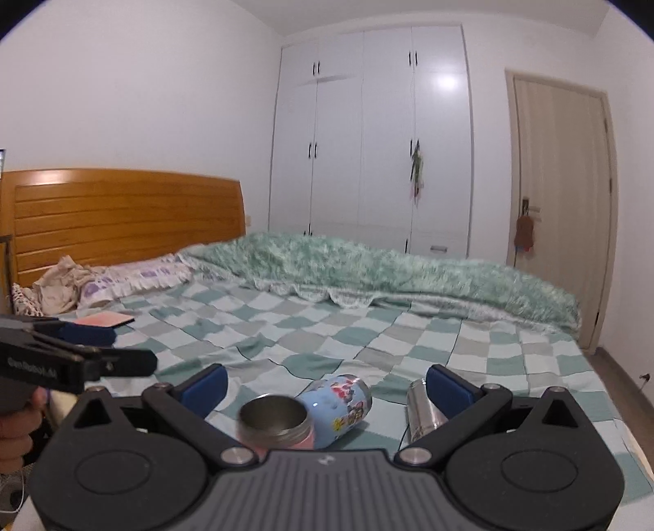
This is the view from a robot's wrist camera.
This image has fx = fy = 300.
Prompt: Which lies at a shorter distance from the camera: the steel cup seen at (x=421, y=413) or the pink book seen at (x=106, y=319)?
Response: The steel cup

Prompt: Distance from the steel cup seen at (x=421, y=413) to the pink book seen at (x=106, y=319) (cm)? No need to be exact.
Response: ~93 cm

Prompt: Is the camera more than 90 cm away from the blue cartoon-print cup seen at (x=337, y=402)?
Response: No

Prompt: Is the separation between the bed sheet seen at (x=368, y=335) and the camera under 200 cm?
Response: Yes

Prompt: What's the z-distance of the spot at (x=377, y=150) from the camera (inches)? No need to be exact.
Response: ~85 in

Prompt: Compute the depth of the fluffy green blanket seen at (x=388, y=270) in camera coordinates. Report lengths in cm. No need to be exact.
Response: ~116 cm

